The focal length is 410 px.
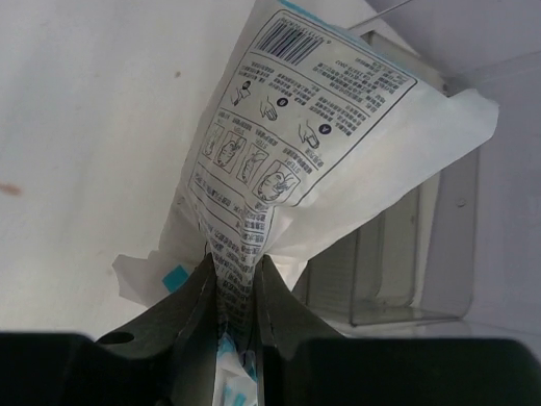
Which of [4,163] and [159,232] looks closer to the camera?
[4,163]

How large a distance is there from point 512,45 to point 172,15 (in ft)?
1.722

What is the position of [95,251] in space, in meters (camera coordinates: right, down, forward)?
(-0.152, 0.042, 0.346)

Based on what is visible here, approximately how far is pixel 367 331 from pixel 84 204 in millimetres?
262

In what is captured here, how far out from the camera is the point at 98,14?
35.6 cm

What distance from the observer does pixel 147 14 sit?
385 mm

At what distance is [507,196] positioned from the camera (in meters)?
0.604

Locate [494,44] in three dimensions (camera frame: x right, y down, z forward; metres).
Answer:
(0.345, -0.244, 0.643)

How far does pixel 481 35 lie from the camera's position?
24.89 inches

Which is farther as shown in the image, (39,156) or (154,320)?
(39,156)

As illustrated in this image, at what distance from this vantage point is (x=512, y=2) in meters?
0.565

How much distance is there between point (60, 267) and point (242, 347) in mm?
266

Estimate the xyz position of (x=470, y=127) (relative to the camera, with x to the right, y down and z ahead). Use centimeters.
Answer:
(6.1, -2.3, 12.6)

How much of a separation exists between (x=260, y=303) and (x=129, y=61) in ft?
1.119

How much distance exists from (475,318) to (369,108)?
564 millimetres

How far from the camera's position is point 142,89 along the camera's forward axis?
379mm

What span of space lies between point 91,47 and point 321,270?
0.277m

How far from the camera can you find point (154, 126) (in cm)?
38.6

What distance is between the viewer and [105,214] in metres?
0.353

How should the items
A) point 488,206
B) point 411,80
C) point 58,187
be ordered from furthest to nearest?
point 488,206, point 58,187, point 411,80

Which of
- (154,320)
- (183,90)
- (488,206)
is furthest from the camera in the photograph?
(488,206)

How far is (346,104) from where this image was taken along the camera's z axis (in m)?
0.122

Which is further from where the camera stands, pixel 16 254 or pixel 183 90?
pixel 183 90
